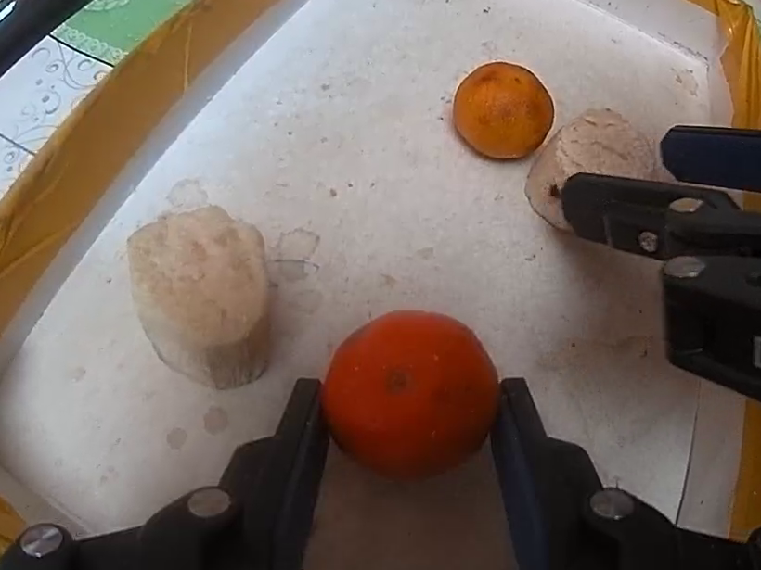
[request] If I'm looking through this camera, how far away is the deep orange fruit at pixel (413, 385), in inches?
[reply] 4.0in.
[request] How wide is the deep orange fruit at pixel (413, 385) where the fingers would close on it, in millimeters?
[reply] 34mm.
